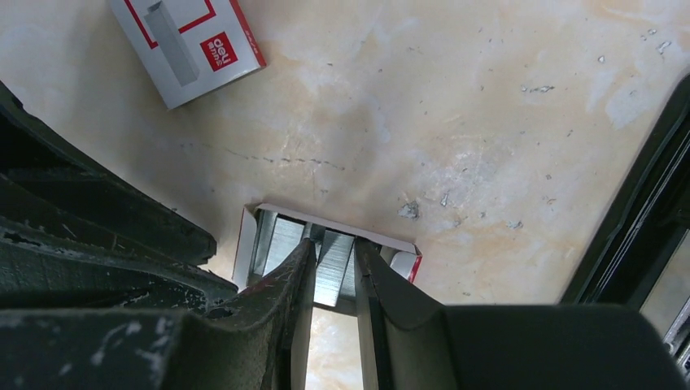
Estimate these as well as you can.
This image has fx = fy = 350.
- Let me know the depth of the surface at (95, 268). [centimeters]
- 9.0cm
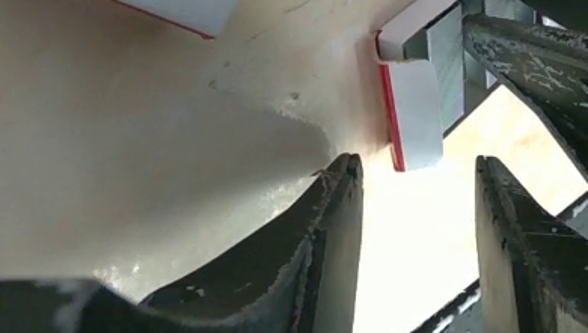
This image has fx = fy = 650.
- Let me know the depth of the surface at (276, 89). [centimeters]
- 12.9cm
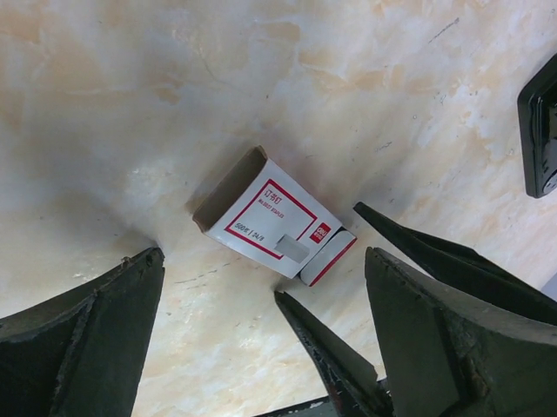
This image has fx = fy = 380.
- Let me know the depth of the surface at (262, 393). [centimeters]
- 28.1cm
